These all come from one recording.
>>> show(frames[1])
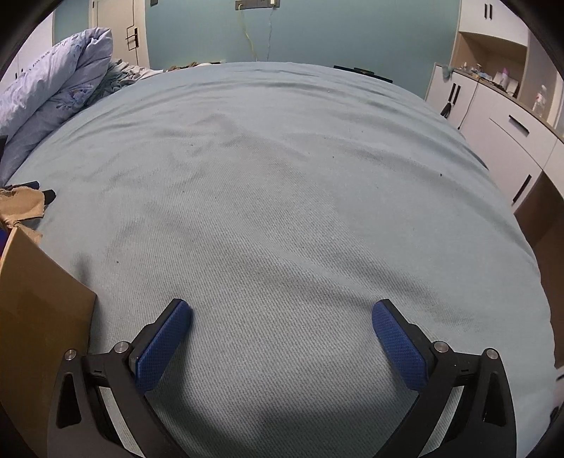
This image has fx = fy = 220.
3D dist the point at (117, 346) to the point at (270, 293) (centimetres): 7.9
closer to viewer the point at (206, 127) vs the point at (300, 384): point at (300, 384)
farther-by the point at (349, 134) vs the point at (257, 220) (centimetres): 9.3
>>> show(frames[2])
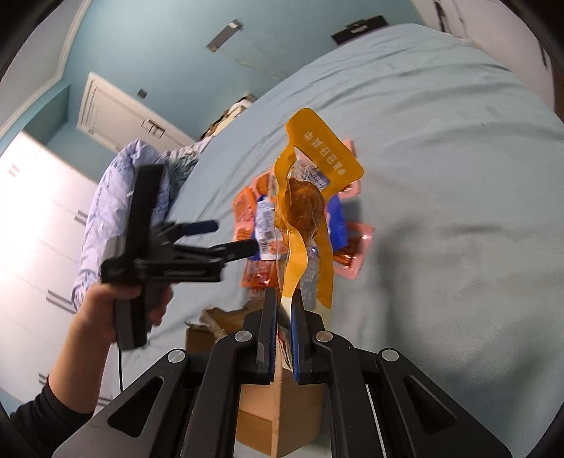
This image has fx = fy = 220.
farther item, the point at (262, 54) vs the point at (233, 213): point at (262, 54)
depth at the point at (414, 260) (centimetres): 17.6
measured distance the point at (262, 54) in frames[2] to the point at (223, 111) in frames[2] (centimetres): 64.9
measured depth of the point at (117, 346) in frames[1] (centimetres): 6.2
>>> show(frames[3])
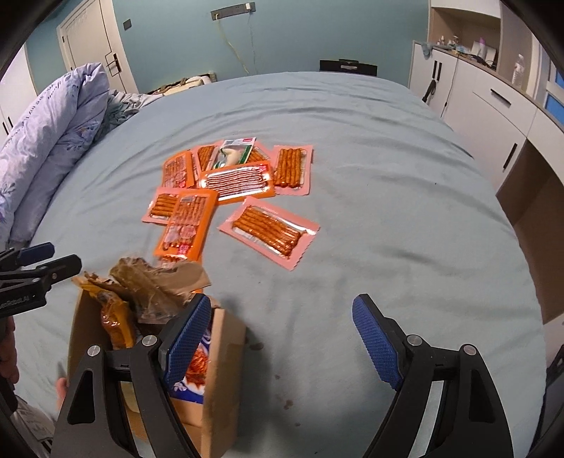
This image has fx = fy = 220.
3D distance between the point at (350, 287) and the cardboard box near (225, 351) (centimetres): 14.1
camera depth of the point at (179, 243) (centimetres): 27.1
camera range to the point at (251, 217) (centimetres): 29.0
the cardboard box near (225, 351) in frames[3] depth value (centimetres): 15.9
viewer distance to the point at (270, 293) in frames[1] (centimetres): 11.1
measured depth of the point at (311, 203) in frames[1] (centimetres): 15.4
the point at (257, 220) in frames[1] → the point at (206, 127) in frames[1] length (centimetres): 16.6
